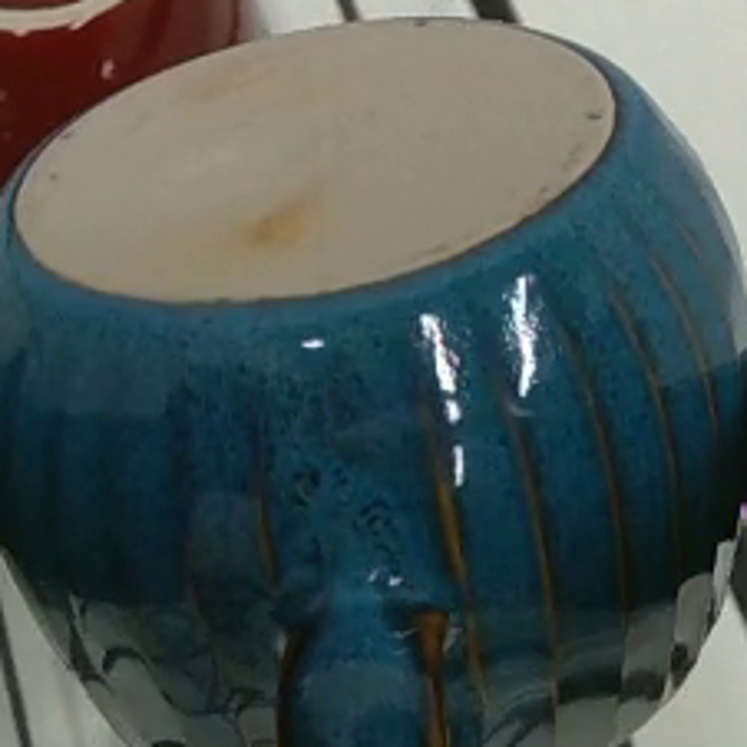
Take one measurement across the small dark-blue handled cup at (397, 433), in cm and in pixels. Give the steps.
True span ~ 8.4 cm
Opposite edges: (130, 90), (630, 732)
Span in pixels = sqrt((630 - 130)**2 + (732 - 90)**2) = 814 px
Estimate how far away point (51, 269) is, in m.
0.119
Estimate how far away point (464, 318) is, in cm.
10.5
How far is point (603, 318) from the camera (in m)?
0.108
